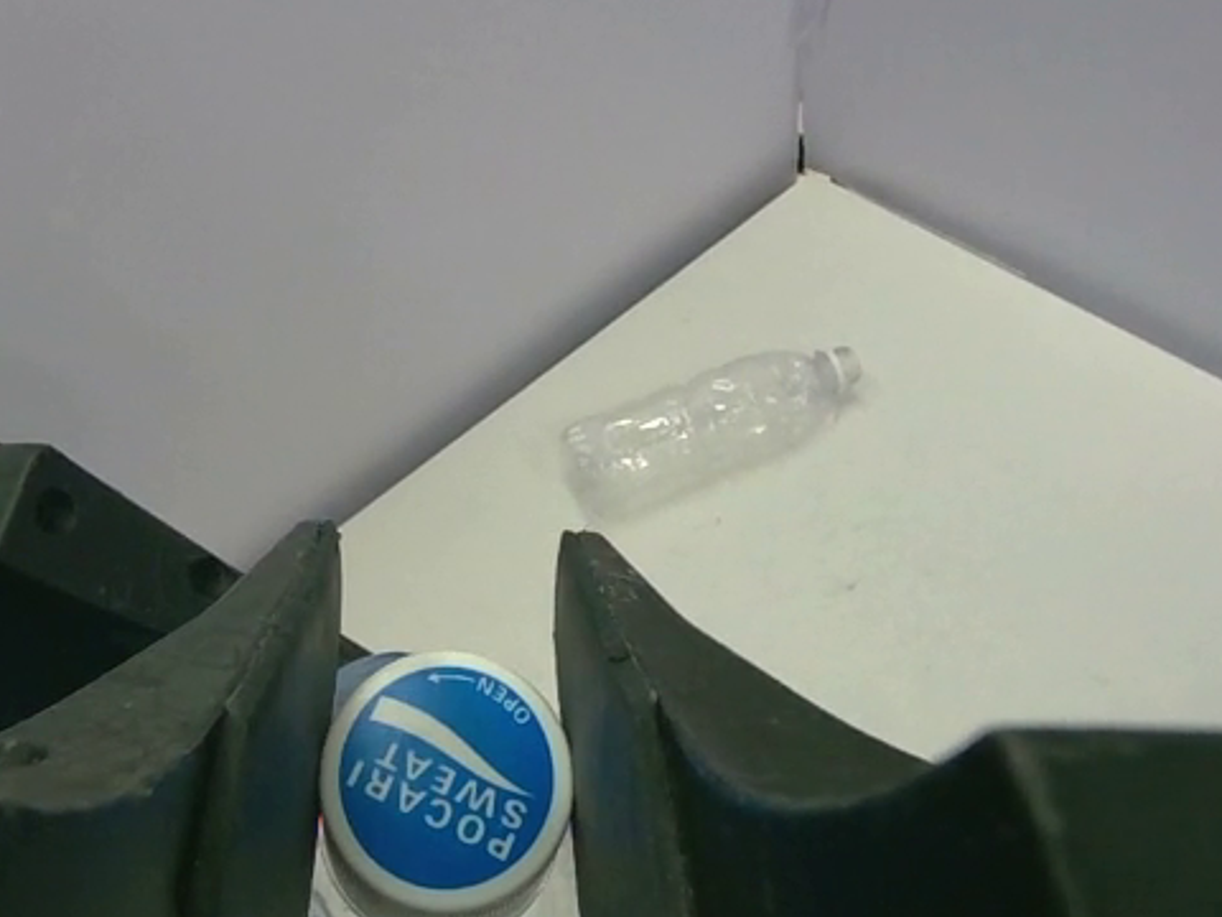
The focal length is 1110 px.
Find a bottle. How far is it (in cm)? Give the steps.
Pixel: (726, 421)
Edge pixels: (572, 481), (859, 369)
Size in pixels = sqrt((859 - 572)**2 + (481 - 369)**2) = 308 px
Actual size ~ 21.4 cm
Distance = focal length * actual size / size in pixels = 1110 * 21.4 / 308 = 77.1 cm
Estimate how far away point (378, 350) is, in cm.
76.4
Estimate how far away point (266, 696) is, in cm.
9.3
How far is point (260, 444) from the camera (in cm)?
74.4
